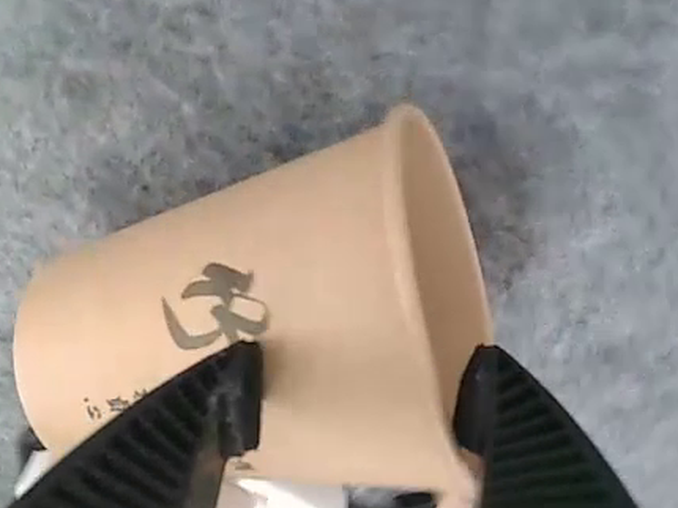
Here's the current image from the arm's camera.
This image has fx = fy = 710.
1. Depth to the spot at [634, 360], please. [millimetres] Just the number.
190
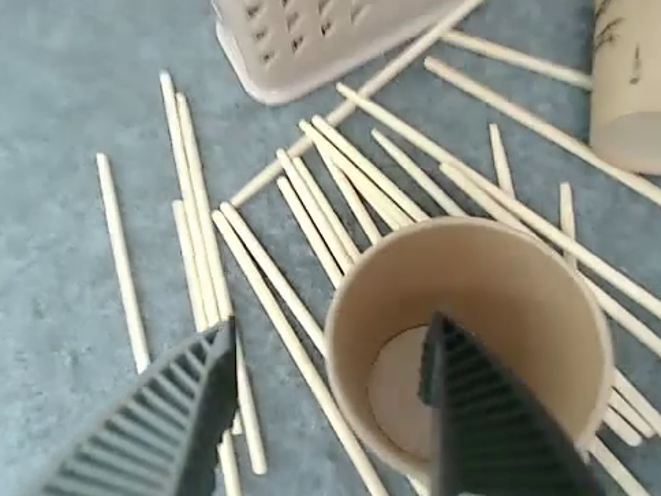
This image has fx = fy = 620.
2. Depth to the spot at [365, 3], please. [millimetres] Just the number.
287
